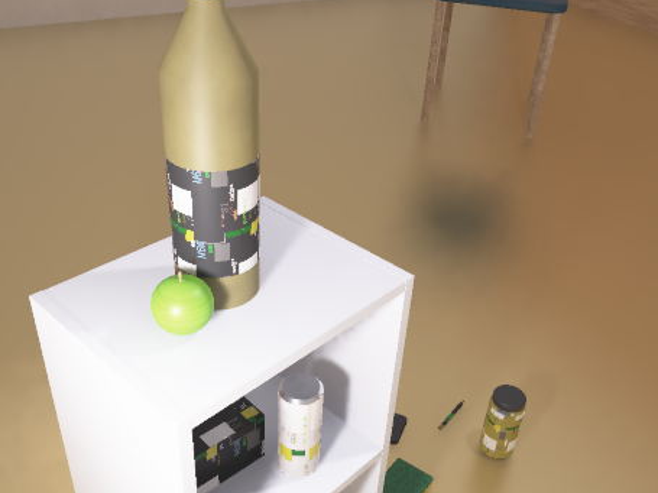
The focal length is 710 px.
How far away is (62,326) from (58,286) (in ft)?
0.22

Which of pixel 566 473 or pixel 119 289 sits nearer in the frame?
pixel 119 289

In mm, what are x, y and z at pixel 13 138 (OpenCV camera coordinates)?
(-1036, -356, 2327)

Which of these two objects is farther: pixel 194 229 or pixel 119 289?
pixel 119 289

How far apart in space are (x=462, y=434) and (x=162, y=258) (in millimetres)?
776

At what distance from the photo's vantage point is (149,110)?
258.3 cm

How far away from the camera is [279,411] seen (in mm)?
825

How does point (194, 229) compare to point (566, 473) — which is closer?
point (194, 229)

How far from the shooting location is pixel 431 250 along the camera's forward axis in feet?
6.15

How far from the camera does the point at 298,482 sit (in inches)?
34.05

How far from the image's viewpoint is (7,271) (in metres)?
1.70

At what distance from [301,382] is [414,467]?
1.595 ft

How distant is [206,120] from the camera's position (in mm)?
603

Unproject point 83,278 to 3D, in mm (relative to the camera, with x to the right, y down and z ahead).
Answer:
(-261, 34, 746)

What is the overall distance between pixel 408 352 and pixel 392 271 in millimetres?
767

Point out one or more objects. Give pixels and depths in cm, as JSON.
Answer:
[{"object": "jar", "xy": [502, 421], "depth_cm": 122.5}, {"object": "sponge", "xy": [402, 492], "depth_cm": 116.9}]

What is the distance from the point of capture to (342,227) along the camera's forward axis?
195.0 cm

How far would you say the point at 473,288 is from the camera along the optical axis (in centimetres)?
173.6
